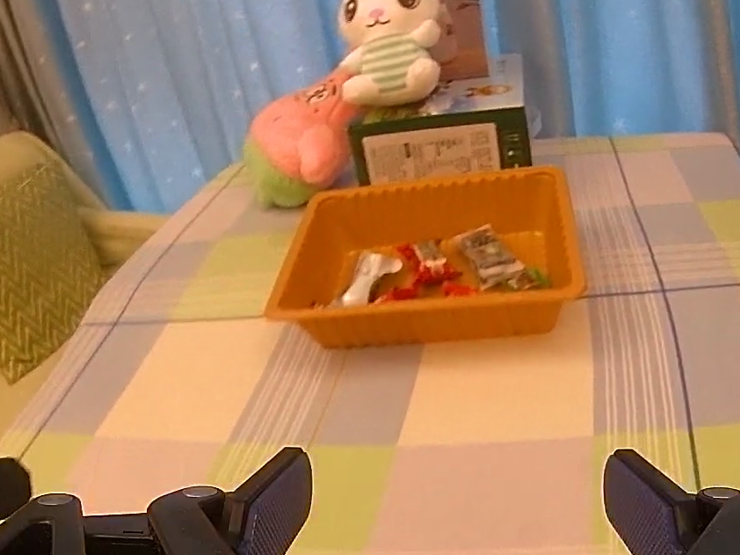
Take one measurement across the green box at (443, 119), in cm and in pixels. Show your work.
Real span ≈ 19.9 cm
Endpoints: (349, 131), (525, 109)
Span in the image = √((525 - 349)² + (131 - 109)²) = 177 px
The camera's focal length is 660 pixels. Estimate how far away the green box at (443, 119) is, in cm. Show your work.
Distance = focal length · real span / span in the image = 660 · 19.9 / 177 = 74.2 cm
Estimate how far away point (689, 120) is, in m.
0.942
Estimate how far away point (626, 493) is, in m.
0.119
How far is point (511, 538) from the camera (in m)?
0.403
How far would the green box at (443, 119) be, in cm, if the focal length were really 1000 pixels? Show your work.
Distance = focal length · real span / span in the image = 1000 · 19.9 / 177 = 112.4 cm
